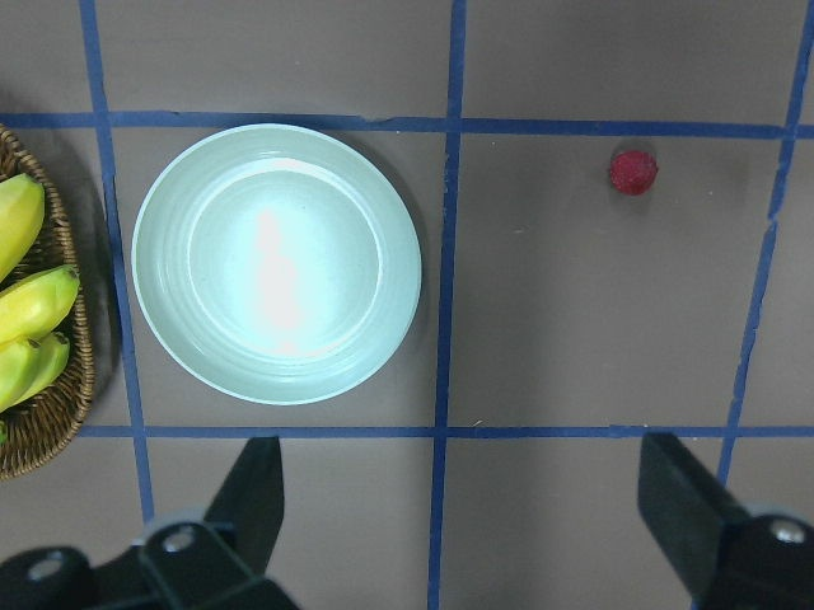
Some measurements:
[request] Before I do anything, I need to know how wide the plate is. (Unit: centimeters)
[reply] Around 19.5 centimeters, I'd say.
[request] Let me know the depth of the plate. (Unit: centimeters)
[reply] 42.2 centimeters or so.
